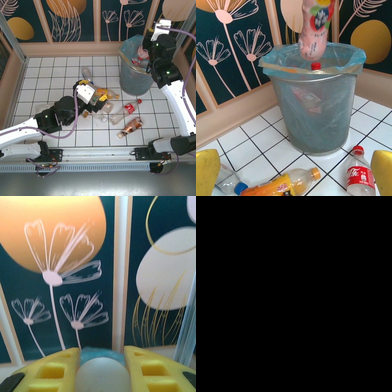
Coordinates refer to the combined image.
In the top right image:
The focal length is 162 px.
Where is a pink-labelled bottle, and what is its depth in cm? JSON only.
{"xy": [314, 30], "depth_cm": 34.5}
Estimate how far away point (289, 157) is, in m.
0.520
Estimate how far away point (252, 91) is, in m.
0.717
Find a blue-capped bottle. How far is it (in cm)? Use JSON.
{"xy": [230, 181], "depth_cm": 45.9}
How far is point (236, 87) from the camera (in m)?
0.664
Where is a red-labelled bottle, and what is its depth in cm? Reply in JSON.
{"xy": [356, 173], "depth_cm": 38.2}
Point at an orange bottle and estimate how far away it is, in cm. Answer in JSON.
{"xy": [281, 185], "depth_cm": 38.4}
